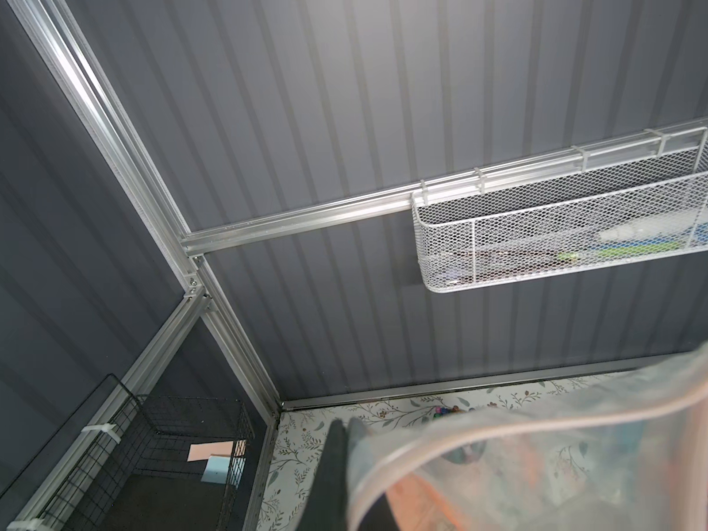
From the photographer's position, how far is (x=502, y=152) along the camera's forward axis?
46.1cm

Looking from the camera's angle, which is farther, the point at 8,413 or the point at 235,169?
the point at 235,169

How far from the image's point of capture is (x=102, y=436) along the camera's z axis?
0.342 metres

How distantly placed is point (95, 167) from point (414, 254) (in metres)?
0.516

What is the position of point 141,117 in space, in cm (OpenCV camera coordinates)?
(-31.8, -20.7, 43.5)

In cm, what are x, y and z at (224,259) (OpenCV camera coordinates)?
(-25.0, -1.0, 56.6)

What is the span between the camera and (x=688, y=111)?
0.432 metres

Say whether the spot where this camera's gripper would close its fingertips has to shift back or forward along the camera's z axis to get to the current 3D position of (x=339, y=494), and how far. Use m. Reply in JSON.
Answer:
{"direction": "back", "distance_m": 0.030}

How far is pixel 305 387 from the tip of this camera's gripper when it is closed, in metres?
0.719

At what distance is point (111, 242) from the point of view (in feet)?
1.378

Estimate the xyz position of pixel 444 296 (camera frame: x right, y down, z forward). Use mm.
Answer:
(181, 58, 608)

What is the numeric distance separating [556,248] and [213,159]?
0.532 m

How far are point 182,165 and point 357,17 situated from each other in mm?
328

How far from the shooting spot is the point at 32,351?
1.011ft

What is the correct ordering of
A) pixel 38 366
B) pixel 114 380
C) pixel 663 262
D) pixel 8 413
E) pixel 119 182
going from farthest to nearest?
pixel 663 262, pixel 119 182, pixel 114 380, pixel 38 366, pixel 8 413

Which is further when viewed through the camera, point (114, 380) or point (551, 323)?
point (551, 323)

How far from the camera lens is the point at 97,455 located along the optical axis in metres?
0.333

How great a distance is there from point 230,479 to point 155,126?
1.565 ft

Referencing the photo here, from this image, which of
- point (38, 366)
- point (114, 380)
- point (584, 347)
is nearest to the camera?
point (38, 366)

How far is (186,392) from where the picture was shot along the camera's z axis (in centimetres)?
50.7

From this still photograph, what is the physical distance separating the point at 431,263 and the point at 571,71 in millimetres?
301

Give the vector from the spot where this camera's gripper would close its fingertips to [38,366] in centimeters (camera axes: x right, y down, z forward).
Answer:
(-33.9, 5.2, 21.6)

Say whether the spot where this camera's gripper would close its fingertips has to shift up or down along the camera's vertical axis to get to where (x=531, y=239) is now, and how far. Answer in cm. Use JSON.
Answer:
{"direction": "up", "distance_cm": 8.5}

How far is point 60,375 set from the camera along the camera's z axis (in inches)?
12.98

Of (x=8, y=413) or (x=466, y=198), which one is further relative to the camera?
(x=466, y=198)

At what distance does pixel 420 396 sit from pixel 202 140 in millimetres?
659

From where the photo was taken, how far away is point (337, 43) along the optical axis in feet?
1.283
